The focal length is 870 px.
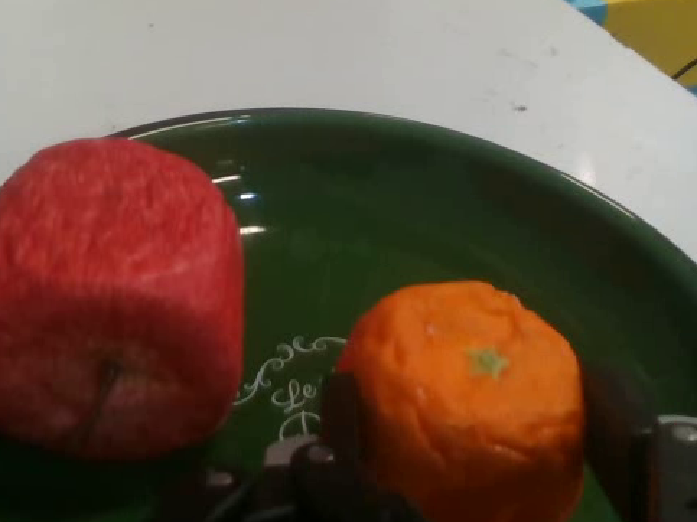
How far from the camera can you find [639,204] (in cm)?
33.3

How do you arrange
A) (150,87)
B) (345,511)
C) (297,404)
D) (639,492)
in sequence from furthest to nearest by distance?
(150,87) > (297,404) > (639,492) > (345,511)

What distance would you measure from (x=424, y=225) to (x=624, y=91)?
0.525 feet

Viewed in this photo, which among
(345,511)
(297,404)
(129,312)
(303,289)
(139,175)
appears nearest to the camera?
(345,511)

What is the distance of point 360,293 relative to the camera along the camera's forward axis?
270mm

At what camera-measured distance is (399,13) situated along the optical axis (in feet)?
1.413

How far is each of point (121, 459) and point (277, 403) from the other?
45mm

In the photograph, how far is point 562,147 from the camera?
0.356 meters

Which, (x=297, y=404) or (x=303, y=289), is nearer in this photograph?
(x=297, y=404)

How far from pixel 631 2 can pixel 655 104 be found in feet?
2.556

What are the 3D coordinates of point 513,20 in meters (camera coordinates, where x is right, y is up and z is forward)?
(0.081, 0.120, 0.441)

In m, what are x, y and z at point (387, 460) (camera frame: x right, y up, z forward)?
(0.007, -0.038, 0.167)

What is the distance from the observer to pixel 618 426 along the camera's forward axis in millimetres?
157

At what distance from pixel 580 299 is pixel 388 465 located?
12.2cm

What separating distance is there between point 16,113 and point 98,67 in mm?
47

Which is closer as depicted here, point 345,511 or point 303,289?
point 345,511

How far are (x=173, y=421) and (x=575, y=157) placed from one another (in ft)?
0.697

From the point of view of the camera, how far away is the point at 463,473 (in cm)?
16.1

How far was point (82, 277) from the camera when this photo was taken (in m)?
0.173

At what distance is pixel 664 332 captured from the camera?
251mm

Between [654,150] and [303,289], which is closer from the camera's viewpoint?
[303,289]

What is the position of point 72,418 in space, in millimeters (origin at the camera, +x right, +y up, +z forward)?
(-62, -36, 195)

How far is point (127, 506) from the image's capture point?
8.09 inches
